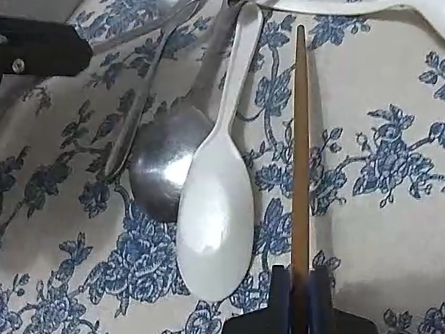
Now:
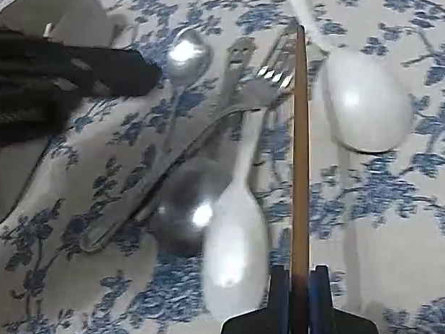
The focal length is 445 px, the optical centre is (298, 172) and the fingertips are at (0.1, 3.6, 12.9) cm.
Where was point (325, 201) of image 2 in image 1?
[324, 169]
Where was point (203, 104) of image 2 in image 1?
[192, 45]
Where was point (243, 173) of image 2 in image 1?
[228, 123]
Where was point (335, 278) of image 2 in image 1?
[334, 269]
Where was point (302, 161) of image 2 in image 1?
[303, 123]
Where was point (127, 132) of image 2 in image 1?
[105, 73]
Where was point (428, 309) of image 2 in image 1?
[437, 313]
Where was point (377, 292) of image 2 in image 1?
[381, 281]
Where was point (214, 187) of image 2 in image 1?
[197, 142]
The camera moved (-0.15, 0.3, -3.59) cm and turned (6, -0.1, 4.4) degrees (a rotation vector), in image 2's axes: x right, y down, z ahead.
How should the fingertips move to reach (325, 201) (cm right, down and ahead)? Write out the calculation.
Same point in image 1: (324, 169)
Lens distortion: small
Corrected for the turn = (324, 169) rotated by (-6, 0.1, -4.4) degrees = (326, 214)
Disparity in y = 214 − 201 = 13 px
Pixels from centre = 214 − 172 = 42 px
Depth = (focal length × move down − pixels from centre × move ahead) ÷ disparity = (445 × 0.3 − 42 × (-3.59)) ÷ 13 = (133.5 − (-150.78)) ÷ 13 = 284.28 ÷ 13 = 21.9 cm
Right of the camera = (x − centre x) × depth ÷ focal length = (325 − 298) × 21.9 ÷ 445 = 1.3 cm
Down from the camera = (y − centre y) × depth ÷ focal length = (201 − 172) × 21.9 ÷ 445 = 1.4 cm
Offset = (right, down, depth) − fingertips = (1.3, 1.4, 21.9) − (0.1, 3.6, 12.9) = (1.2, -2.2, 9.0) cm
Would the fingertips close on that exact spot? no
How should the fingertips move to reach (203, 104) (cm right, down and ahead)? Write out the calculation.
Same point in image 1: (192, 45)
Lens distortion: too large to triangulate
Depth ≈ 27.3 cm
Right of the camera ≈ -6.0 cm
Down from the camera ≈ -4.3 cm
Offset = (right, down, depth) − fingertips = (-6.0, -4.3, 27.3) − (0.1, 3.6, 12.9) = (-6.1, -7.9, 14.4) cm
Would the fingertips close on that exact spot? no
